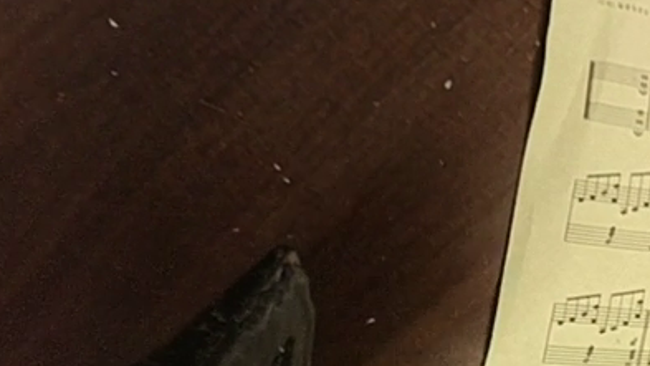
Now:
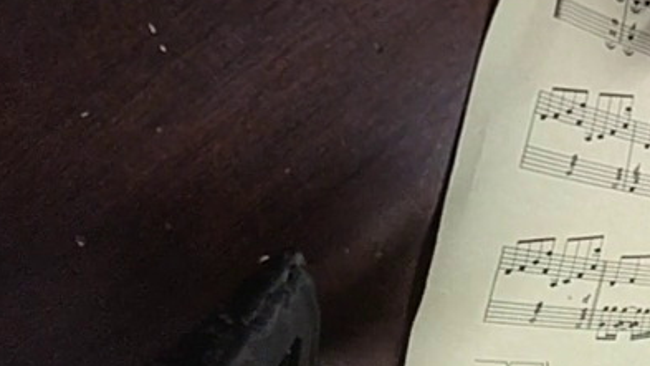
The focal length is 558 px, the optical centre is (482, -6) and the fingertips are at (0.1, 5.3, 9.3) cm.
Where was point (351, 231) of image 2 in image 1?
[433, 299]
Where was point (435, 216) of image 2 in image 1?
[498, 284]
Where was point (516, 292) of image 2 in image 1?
[569, 338]
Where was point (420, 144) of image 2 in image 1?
[483, 231]
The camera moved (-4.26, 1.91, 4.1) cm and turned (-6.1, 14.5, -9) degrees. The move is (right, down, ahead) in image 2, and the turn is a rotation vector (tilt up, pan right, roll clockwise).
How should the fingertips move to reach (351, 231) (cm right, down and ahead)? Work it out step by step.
Match in image 1: (433, 299)
Lens distortion: significant, but it mostly cancels in the depth
Corrected for the turn = (433, 299) rotated by (6.1, -14.5, 9) degrees = (247, 220)
Disparity in x = 247 - 351 = -104 px
Pixels from centre = 247 - 482 = -235 px
Depth = (focal length * move right - pixels from centre * move ahead) / disparity = (558 * (-4.26) - (-235) * 4.1) / (-104) = (-2377.08 - (-963.5)) / (-104) = -1413.58 / (-104) = 13.6 cm
Right of the camera ~ -3.5 cm
Down from the camera ~ 6.3 cm
Offset = (right, down, depth) - fingertips = (-3.5, 6.3, 13.6) - (0.1, 5.3, 9.3) = (-3.6, 1.0, 4.3) cm
Is that point where the fingertips would close? no
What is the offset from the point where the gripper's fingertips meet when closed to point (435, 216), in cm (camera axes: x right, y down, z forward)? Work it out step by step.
Match in image 1: (498, 284)
Lens distortion: significant, but it mostly cancels in the depth
Corrected for the turn = (498, 284) rotated by (6.1, -14.5, 9) degrees = (317, 209)
Disparity in x = 317 - 435 = -118 px
Pixels from centre = 317 - 482 = -165 px
Depth = (focal length * move right - pixels from centre * move ahead) / disparity = (558 * (-4.26) - (-165) * 4.1) / (-118) = (-2377.08 - (-676.5)) / (-118) = -1700.58 / (-118) = 14.4 cm
Right of the camera ~ -1.3 cm
Down from the camera ~ 6.1 cm
Offset = (right, down, depth) - fingertips = (-1.3, 6.1, 14.4) - (0.1, 5.3, 9.3) = (-1.4, 0.8, 5.1) cm
Is that point where the fingertips would close? no
